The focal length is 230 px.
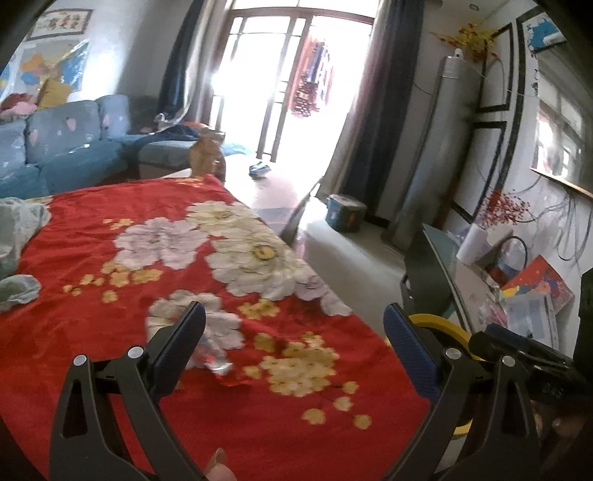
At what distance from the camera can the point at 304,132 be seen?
2.65m

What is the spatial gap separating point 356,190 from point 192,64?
2305 millimetres

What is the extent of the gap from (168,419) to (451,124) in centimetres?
203.2

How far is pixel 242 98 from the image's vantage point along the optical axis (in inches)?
86.35

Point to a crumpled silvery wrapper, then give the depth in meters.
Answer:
(215, 356), 0.187 meters

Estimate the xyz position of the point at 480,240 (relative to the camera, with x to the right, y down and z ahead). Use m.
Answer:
(0.874, -0.013, 0.812)

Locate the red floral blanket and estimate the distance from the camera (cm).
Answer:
(122,333), 17.6 cm

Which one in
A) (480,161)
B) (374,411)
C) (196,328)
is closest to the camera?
(196,328)

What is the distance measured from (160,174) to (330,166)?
1.47 m

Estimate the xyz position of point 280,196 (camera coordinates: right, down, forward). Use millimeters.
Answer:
(-69, -220, 1063)

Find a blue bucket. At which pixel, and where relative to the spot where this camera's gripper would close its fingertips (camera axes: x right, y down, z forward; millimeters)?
[344, 213], offset (396, -274, 1659)

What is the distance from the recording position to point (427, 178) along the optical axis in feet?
4.96

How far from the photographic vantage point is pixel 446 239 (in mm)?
1098

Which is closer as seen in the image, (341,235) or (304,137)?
(341,235)

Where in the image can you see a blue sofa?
(66, 148)

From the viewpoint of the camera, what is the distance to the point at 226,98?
86.67 inches

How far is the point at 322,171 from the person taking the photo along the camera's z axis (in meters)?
2.03

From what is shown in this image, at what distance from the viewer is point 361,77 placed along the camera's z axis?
1.52 meters

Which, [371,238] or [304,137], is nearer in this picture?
[371,238]

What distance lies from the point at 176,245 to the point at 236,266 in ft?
0.35

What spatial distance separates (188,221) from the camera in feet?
1.30
